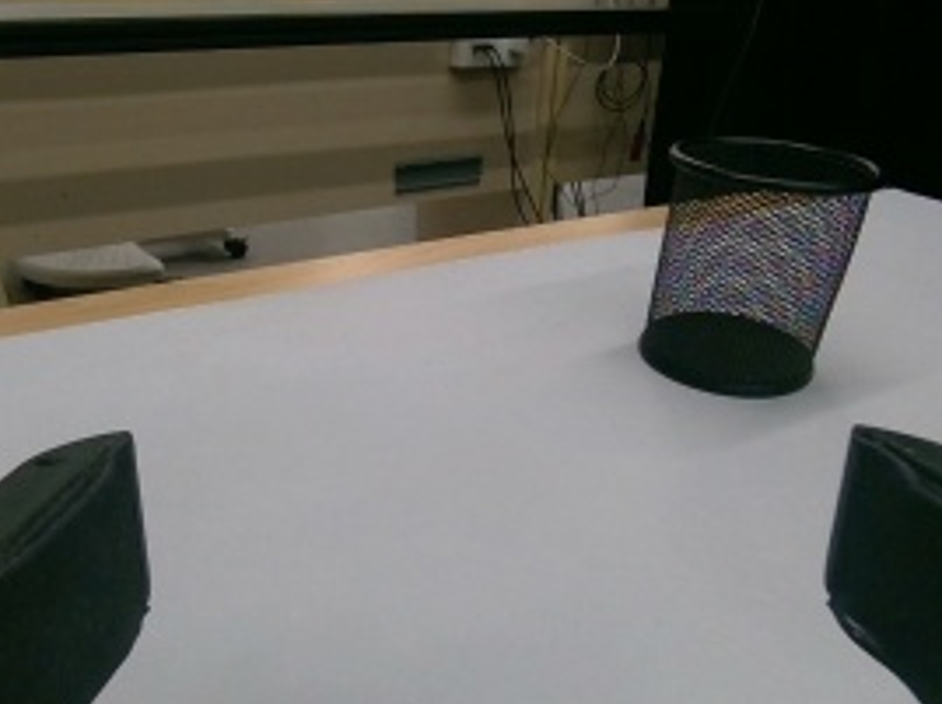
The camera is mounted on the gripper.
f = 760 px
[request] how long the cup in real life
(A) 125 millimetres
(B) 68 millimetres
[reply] A
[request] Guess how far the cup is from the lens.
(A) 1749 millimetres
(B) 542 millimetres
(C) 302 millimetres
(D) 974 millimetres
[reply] C
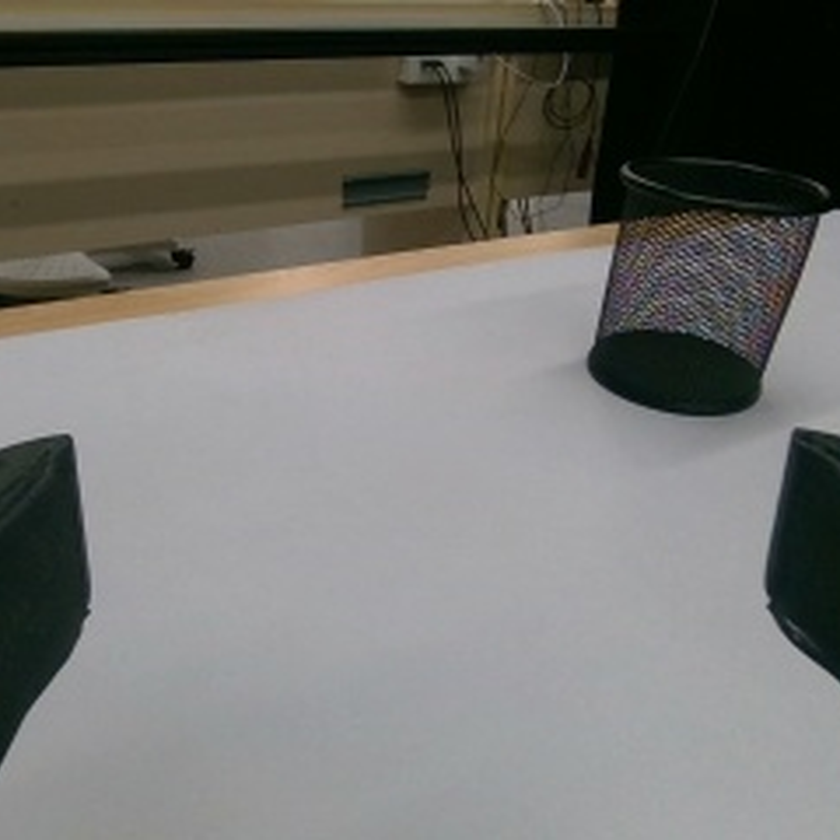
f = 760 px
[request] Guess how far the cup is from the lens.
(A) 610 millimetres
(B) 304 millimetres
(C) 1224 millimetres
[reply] B
